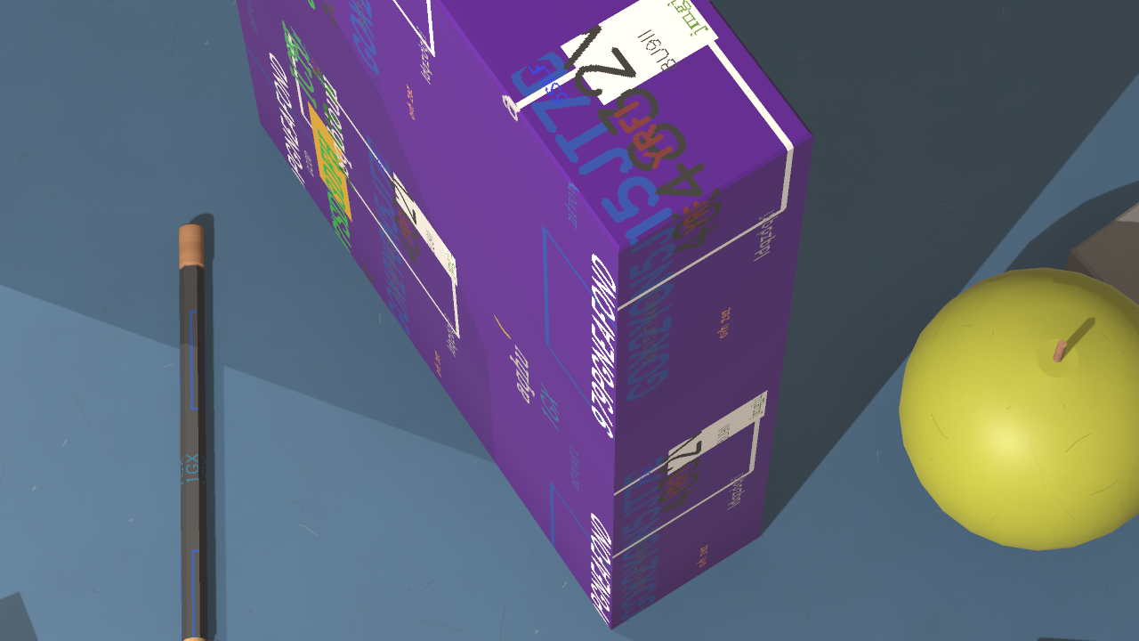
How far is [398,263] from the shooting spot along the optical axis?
0.976 meters

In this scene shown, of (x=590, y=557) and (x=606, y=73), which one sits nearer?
(x=606, y=73)

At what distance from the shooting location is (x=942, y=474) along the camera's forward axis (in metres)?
0.955

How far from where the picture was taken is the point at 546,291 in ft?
2.716

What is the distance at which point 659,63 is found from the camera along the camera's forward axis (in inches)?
30.06

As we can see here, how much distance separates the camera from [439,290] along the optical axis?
3.098 ft

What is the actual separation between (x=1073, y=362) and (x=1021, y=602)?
0.285ft

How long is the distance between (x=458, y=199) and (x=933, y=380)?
0.166 meters

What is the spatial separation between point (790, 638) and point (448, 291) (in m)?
0.149

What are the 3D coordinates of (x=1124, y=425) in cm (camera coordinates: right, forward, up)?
(15.3, 93.9, -2.9)

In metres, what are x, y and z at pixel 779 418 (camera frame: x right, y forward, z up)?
(0.062, 1.013, -0.029)

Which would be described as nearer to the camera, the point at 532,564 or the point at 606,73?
the point at 606,73

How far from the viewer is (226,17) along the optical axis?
1.068 meters

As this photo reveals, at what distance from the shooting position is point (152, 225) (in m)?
1.039

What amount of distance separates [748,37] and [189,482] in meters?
0.225

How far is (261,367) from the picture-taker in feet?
3.348

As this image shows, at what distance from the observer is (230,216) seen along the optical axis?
104.0 cm

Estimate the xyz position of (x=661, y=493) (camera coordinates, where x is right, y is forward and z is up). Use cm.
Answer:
(2.4, 90.7, -4.6)

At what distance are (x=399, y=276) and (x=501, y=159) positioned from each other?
0.192m

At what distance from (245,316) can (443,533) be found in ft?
0.303
